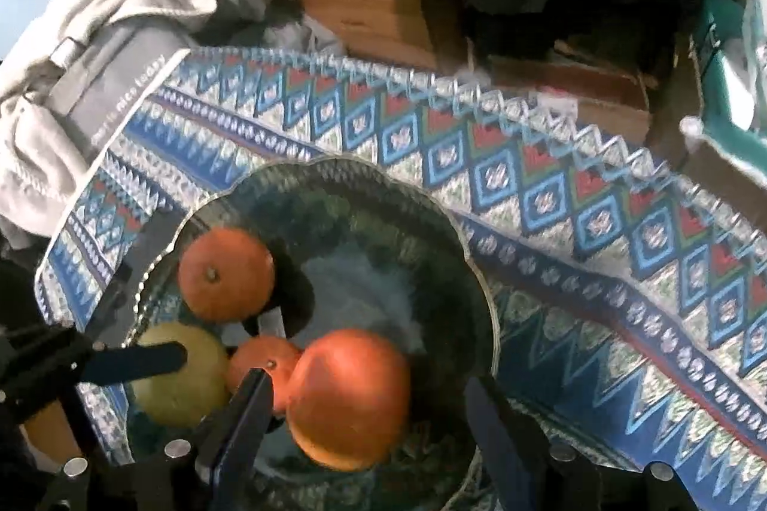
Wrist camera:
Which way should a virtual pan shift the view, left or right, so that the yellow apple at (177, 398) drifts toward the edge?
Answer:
right
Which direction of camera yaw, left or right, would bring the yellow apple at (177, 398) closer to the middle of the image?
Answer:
left
